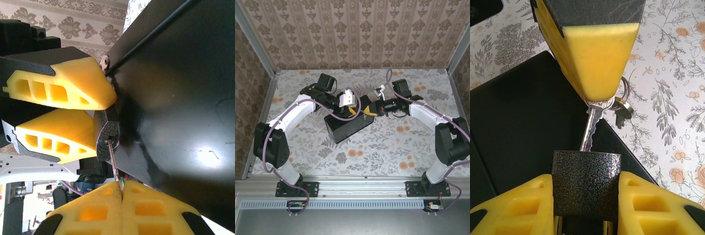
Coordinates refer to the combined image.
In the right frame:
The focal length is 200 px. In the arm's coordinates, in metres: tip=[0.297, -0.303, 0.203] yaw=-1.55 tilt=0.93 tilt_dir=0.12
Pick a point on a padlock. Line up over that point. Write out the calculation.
Padlock: pixel (587, 186)
Where the gripper would land: (585, 184)
Error right in the image ≈ 0.002 m
Error up in the image ≈ -0.002 m
Image right, in the arm's axes = (cos(yaw), sin(yaw)) = (cos(-1.55), sin(-1.55)) = (0.021, -1.000)
Image up, in the arm's axes = (-sin(yaw), cos(yaw)) = (1.000, 0.021)
Move = error right × image right + error up × image up = 0.002 × (0.021, -1.000) + (-0.002) × (1.000, 0.021) = (-0.002, -0.002) m
New position = tip + move = (0.297, -0.303) + (-0.002, -0.002) = (0.295, -0.305) m
Length of the move = √((-0.002)² + (-0.002)²) = 0.003 m
Lined up before the move (within 0.02 m)? 0.003 < 0.02, so yes
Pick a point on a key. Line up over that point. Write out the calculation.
Key: pixel (592, 127)
Where the gripper would land: (585, 184)
Error right in the image ≈ 0.005 m
Error up in the image ≈ 0.028 m
Image right, in the arm's axes = (cos(yaw), sin(yaw)) = (cos(-1.55), sin(-1.55)) = (0.021, -1.000)
Image up, in the arm's axes = (-sin(yaw), cos(yaw)) = (1.000, 0.021)
Move = error right × image right + error up × image up = 0.005 × (0.021, -1.000) + 0.028 × (1.000, 0.021) = (0.028, -0.004) m
New position = tip + move = (0.297, -0.303) + (0.028, -0.004) = (0.325, -0.307) m
Length of the move = √(0.028² + (-0.004)²) = 0.028 m
Lined up before the move (within 0.02 m)? 0.028 ≥ 0.02, so no
